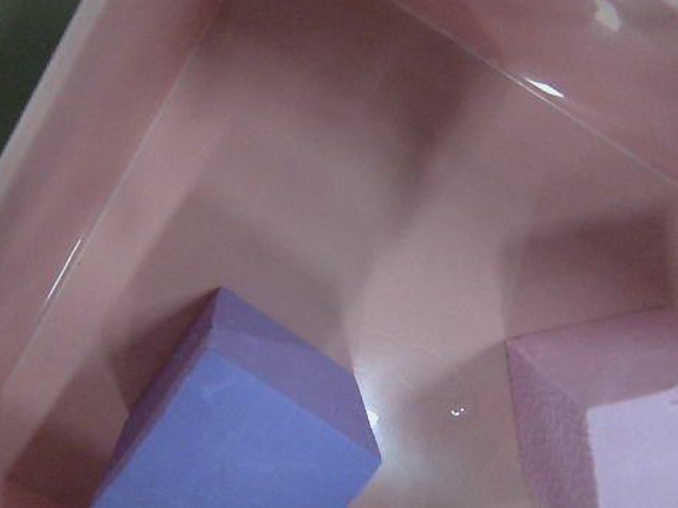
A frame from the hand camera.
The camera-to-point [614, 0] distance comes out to 0.148 m.
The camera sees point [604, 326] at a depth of 0.254 m.
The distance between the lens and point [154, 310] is 0.243 m.
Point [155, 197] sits 0.234 m from the camera.
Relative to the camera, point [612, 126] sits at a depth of 0.239 m.
